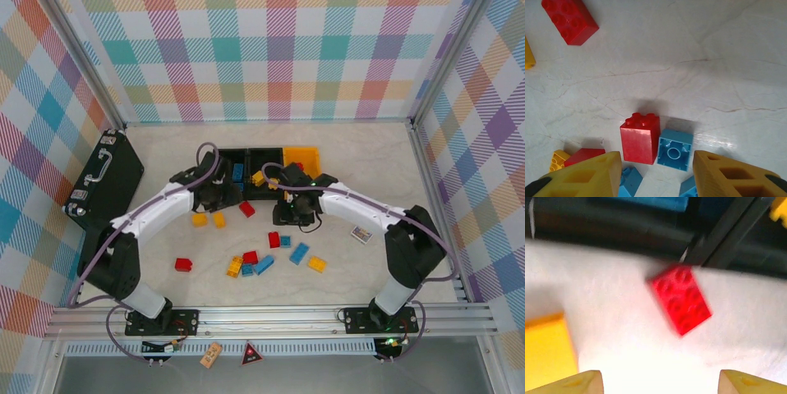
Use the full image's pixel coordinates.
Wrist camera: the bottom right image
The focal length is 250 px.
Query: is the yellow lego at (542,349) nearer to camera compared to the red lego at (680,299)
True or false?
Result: true
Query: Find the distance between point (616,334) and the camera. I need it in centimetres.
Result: ~18.8cm
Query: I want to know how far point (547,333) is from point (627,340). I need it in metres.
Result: ~0.066m
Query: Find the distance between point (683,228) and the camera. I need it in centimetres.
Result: ~14.6cm
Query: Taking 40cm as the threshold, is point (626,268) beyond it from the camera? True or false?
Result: false
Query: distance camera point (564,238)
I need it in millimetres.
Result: ~137mm
